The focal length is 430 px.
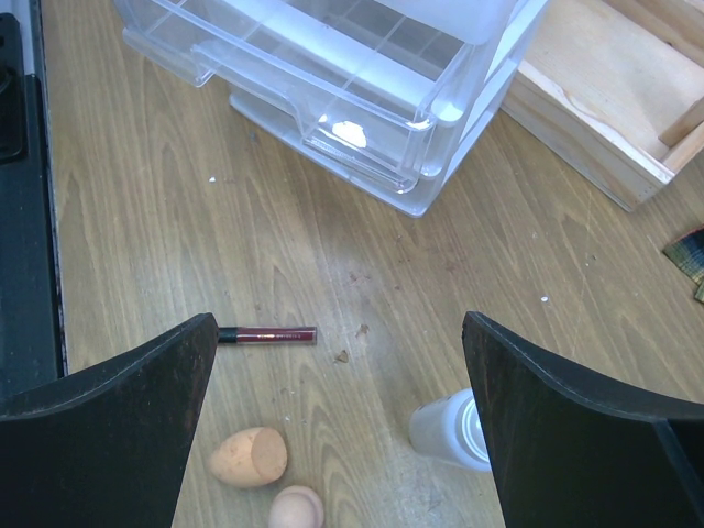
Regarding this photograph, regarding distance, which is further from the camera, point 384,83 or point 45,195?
point 45,195

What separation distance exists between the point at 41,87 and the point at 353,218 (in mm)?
367

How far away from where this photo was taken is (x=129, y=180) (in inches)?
16.34

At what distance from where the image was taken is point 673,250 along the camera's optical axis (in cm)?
40.4

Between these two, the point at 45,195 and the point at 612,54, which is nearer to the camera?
the point at 45,195

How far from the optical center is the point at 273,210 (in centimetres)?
40.9

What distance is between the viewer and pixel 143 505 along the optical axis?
9.8 centimetres

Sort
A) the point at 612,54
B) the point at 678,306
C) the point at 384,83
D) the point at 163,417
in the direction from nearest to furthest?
the point at 163,417, the point at 384,83, the point at 678,306, the point at 612,54

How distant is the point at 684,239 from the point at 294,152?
382 mm

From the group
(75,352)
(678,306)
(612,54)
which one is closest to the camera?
(75,352)

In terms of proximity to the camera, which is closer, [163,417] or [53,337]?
[163,417]

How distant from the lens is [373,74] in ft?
0.953

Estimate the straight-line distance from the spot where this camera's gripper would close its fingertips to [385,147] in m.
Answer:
0.123

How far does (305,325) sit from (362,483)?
13.2cm

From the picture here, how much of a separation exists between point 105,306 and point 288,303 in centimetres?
15.8

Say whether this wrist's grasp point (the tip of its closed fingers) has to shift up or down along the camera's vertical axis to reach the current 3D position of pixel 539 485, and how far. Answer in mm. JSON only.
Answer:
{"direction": "down", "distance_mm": 26}

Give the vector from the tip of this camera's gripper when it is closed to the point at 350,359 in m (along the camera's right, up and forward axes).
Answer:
(0.002, -0.058, 0.211)

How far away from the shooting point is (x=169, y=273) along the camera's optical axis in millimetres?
382

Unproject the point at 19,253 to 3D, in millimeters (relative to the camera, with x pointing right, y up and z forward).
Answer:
(-302, 12, 383)

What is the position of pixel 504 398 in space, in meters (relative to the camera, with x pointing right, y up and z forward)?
(0.038, -0.033, 0.109)

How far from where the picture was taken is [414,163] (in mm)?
241

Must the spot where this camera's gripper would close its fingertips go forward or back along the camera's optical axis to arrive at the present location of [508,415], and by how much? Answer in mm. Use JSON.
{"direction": "back", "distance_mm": 44}

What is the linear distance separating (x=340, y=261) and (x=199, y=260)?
12.7 centimetres

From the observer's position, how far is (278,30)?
306 millimetres

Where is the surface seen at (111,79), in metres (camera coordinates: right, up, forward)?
(-0.262, 0.201, 0.460)

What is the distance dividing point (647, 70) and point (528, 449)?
0.554 metres

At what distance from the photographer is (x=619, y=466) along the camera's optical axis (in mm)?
61
